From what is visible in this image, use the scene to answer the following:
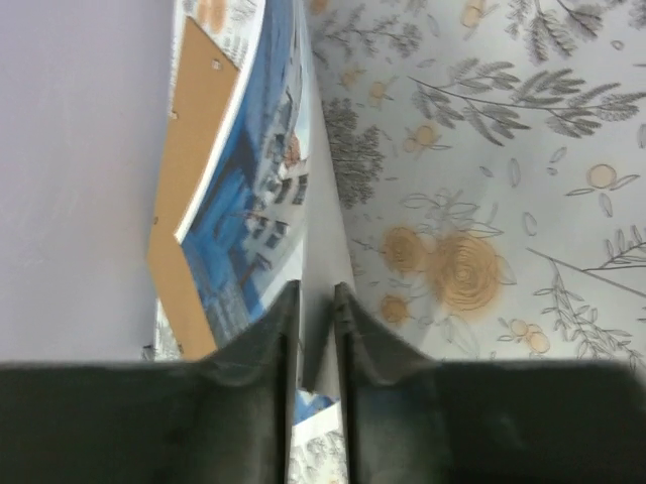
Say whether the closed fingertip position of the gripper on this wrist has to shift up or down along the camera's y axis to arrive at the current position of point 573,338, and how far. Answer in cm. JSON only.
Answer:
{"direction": "down", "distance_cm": 2.3}

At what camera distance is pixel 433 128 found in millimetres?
213

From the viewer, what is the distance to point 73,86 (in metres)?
0.513

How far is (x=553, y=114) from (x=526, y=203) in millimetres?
39

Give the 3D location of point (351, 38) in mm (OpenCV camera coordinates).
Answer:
(20, -133, 255)

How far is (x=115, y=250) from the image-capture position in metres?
0.645

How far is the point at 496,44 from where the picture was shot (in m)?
0.183

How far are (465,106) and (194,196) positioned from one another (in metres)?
0.357

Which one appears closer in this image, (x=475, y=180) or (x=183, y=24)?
(x=475, y=180)

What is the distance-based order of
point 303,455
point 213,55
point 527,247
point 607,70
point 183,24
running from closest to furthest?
point 607,70 < point 527,247 < point 303,455 < point 213,55 < point 183,24

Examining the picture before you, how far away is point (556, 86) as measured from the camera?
16.4 centimetres

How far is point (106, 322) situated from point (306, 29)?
2.047ft

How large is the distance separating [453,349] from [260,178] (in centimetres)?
21.8

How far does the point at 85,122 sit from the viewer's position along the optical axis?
0.539m

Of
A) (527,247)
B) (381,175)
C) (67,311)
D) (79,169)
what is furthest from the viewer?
(67,311)

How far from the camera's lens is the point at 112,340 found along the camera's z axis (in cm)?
71.6

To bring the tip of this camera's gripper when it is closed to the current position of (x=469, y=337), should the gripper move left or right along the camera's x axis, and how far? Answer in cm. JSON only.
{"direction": "right", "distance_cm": 8.0}

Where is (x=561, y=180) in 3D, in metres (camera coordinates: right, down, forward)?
(0.102, -0.026, 0.166)

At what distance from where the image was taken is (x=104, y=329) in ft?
2.282

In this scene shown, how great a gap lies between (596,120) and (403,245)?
0.113 metres

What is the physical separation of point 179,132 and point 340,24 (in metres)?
0.309

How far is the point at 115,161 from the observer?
1.915ft

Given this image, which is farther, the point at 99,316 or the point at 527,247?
the point at 99,316

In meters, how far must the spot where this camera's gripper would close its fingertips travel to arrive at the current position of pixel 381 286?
0.113

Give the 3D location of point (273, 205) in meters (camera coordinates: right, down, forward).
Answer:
(-0.041, -0.033, 0.340)

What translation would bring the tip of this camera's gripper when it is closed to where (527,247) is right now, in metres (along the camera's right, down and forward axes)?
(0.096, -0.016, 0.030)
